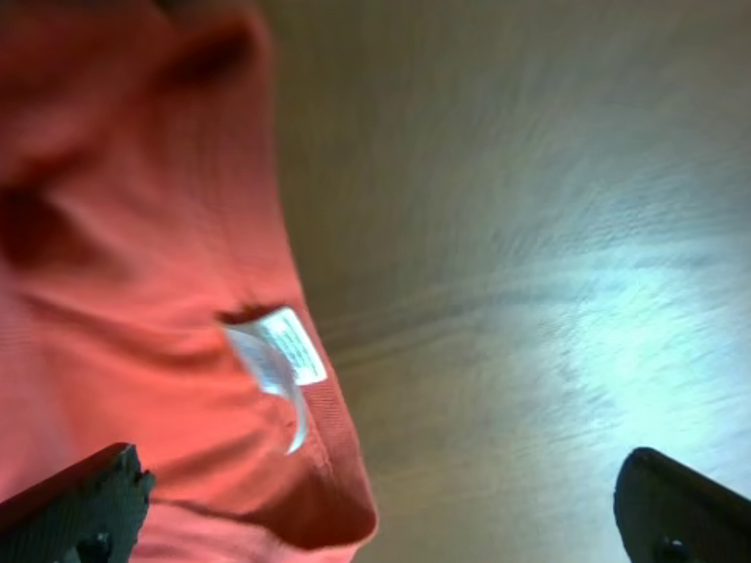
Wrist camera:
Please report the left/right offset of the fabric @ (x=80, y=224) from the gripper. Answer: 10.9 cm to the left
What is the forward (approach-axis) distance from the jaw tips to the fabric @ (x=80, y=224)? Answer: 10.5 cm
